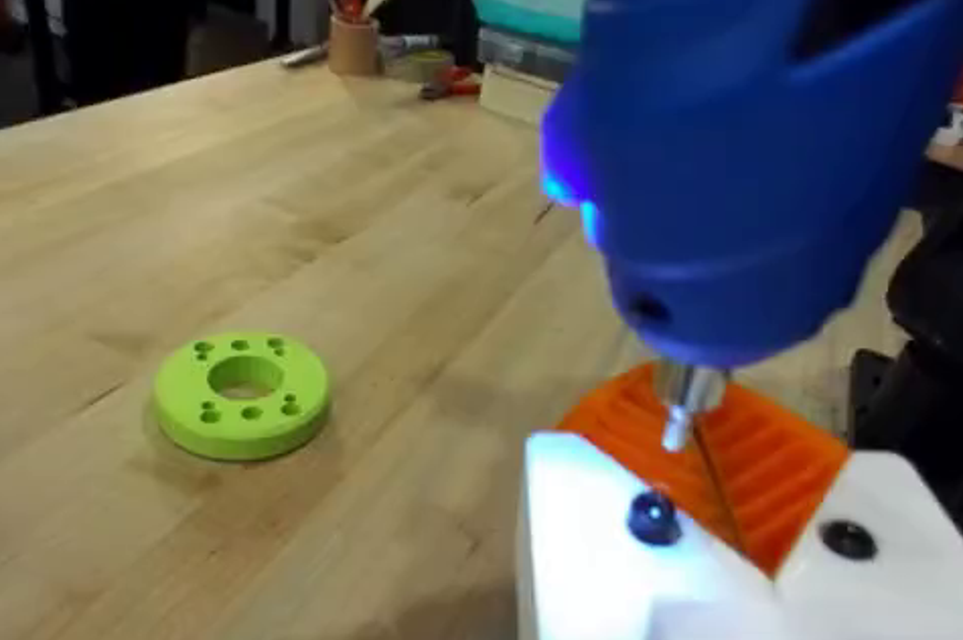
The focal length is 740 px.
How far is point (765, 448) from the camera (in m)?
0.12
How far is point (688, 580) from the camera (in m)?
0.09
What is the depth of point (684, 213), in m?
0.09
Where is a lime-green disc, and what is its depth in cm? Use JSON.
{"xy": [244, 379], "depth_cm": 41.5}
